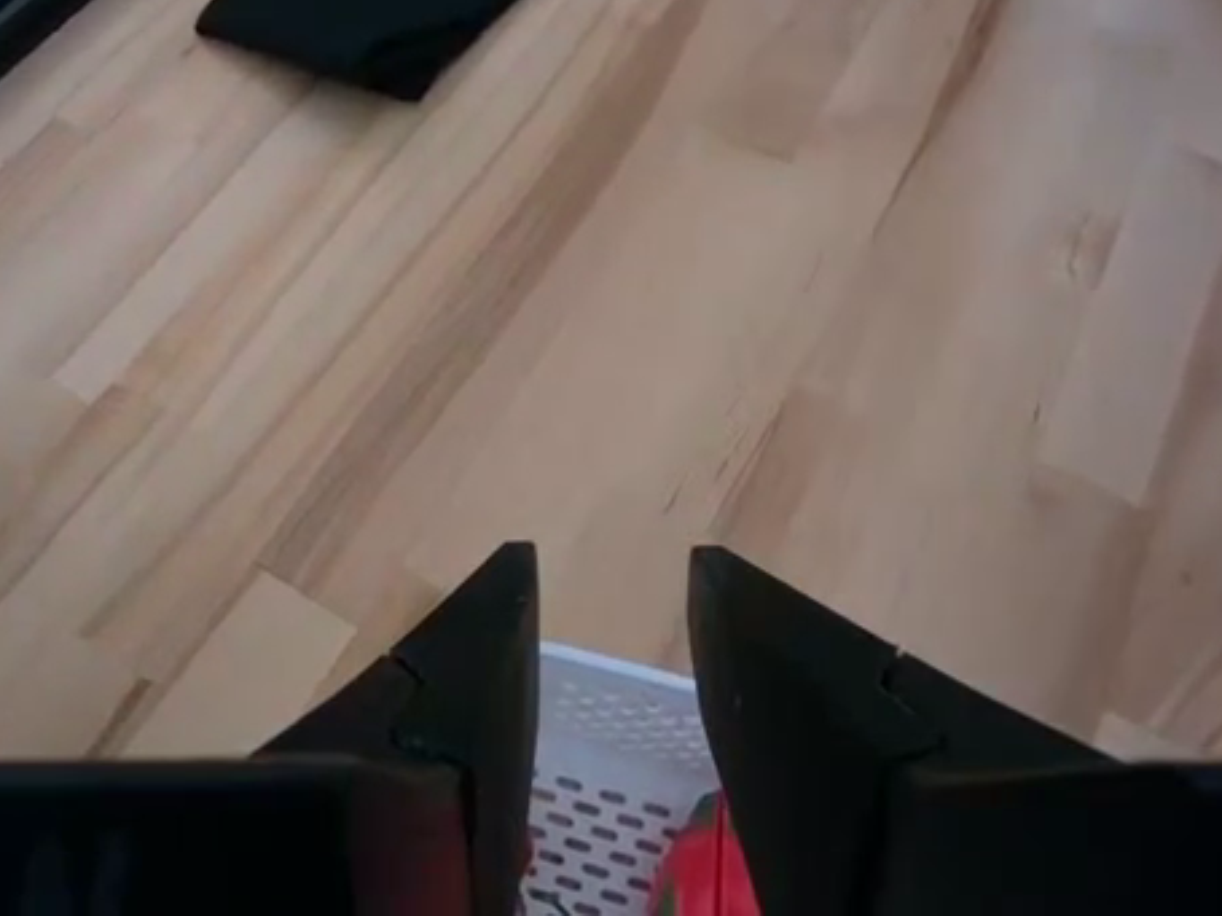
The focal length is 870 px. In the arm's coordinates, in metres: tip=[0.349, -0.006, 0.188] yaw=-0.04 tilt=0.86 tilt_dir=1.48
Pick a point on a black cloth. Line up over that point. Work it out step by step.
Black cloth: at (363, 14)
Where the gripper would land: (531, 793)
Error right in the picture ≈ -0.080 m
Error up in the picture ≈ 0.329 m
Picture right, in the arm's axes = (cos(yaw), sin(yaw)) = (cos(-0.04), sin(-0.04)) = (0.999, -0.040)
Picture up, in the arm's axes = (-sin(yaw), cos(yaw)) = (0.040, 0.999)
Move = error right · picture right + error up · picture up = -0.080 · (0.999, -0.040) + 0.329 · (0.040, 0.999) = (-0.067, 0.332) m
Goal = tip + move = (0.349, -0.006) + (-0.067, 0.332) = (0.282, 0.326) m
Length of the move = √((-0.067)² + 0.332²) = 0.339 m
Lined up before moving (within 0.02 m)? 0.339 ≥ 0.02, so no
